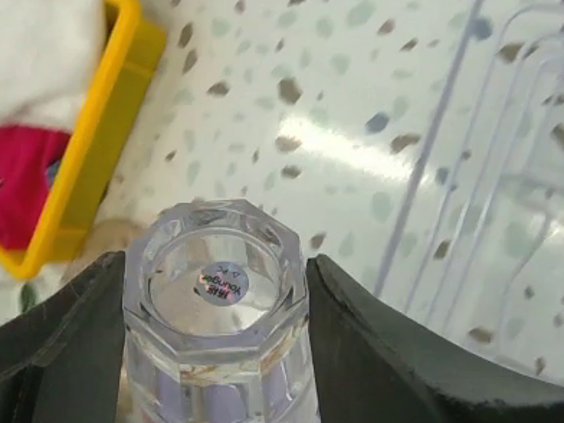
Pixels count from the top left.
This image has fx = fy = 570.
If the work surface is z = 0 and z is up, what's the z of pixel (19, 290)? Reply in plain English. Pixel (19, 290) is 19 millimeters above the work surface.
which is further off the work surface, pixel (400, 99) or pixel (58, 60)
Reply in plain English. Of pixel (400, 99) and pixel (58, 60), pixel (58, 60) is higher.
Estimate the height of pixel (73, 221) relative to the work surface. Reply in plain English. Pixel (73, 221) is 29 millimeters above the work surface.
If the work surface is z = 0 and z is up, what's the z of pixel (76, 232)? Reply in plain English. Relative to the work surface, the height of pixel (76, 232) is 23 millimeters.
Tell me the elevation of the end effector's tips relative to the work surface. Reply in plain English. The fingertips are 230 millimeters off the work surface.
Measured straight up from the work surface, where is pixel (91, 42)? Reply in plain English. Relative to the work surface, the height of pixel (91, 42) is 67 millimeters.
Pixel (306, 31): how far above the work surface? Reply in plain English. Pixel (306, 31) is 0 millimeters above the work surface.
